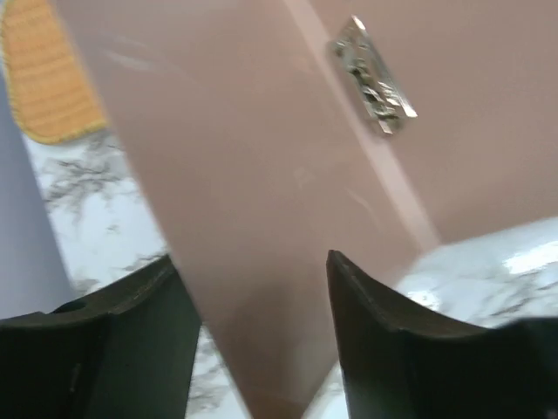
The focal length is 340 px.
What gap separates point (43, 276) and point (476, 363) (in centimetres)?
49.9

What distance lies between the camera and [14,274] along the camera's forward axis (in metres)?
0.395

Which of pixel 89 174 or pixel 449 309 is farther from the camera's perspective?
pixel 89 174

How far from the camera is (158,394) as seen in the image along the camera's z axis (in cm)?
8.9

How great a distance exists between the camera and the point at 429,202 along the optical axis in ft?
0.912

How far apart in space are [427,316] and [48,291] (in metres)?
0.476

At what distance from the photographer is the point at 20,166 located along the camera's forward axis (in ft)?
1.451

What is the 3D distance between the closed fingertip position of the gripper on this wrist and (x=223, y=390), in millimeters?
270

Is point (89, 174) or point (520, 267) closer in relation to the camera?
point (520, 267)

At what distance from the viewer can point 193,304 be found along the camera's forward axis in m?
0.120

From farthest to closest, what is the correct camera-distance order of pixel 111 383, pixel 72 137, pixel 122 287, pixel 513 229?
pixel 72 137 > pixel 513 229 > pixel 122 287 > pixel 111 383

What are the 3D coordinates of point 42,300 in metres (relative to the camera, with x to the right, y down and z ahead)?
(-0.290, 0.105, 0.409)

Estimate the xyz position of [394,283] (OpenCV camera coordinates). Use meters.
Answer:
(0.093, 0.057, 0.280)

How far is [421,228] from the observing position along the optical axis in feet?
0.947

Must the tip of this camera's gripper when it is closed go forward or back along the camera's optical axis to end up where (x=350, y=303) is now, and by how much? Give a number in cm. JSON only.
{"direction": "back", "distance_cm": 4.8}

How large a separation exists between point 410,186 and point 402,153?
29mm

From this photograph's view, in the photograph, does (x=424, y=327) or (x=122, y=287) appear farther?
(x=122, y=287)

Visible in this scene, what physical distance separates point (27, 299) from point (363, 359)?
0.449m

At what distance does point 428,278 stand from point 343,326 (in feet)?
0.690

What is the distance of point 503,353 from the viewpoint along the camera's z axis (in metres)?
0.037

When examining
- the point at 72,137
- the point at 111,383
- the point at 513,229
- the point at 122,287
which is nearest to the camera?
the point at 111,383

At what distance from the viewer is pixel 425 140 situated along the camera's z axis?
26.3 cm

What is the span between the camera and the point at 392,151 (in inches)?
11.34

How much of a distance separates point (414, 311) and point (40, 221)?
1.595 ft

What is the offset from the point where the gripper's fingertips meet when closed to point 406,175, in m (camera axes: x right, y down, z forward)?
(0.112, -0.051, 0.137)

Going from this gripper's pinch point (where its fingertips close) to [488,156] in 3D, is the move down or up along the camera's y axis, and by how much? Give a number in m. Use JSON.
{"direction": "up", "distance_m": 0.058}

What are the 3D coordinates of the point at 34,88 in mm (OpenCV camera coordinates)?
(-297, -150, 406)
